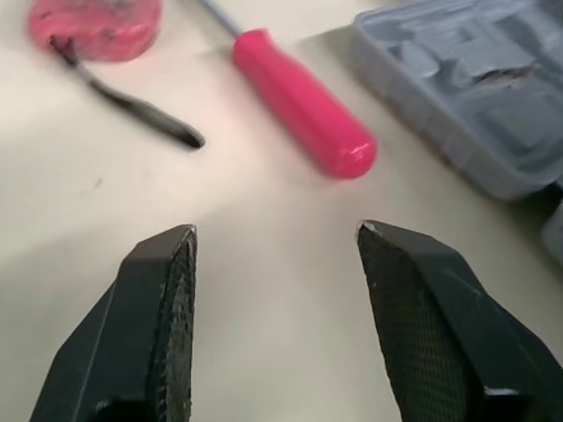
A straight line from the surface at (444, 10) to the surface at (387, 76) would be 81 mm long.
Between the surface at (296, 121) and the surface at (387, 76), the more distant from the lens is the surface at (387, 76).
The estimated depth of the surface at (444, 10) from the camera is 286 mm.
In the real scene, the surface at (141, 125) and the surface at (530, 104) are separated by 187 mm, point to point.
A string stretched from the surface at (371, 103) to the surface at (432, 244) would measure 162 mm.
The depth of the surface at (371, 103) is 235 mm.
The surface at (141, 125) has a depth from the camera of 191 mm.
